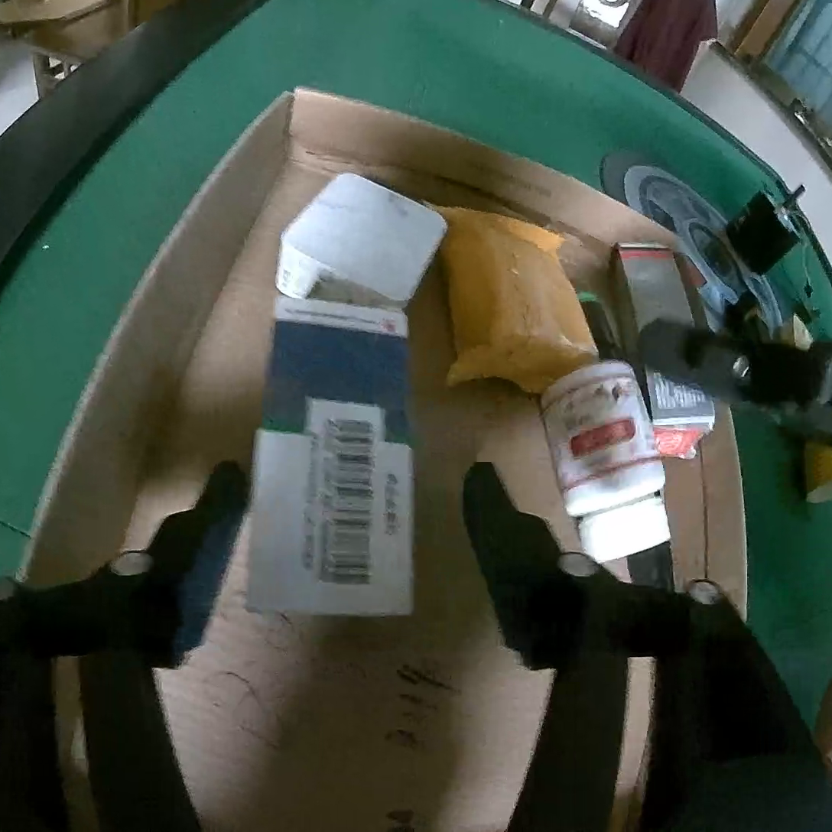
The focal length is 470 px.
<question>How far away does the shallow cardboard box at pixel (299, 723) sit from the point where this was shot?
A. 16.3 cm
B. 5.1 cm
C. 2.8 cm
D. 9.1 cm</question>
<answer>D</answer>
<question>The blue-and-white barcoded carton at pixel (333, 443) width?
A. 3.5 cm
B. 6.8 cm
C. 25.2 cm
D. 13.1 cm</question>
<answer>A</answer>
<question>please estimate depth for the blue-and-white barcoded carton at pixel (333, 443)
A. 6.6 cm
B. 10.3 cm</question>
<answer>B</answer>
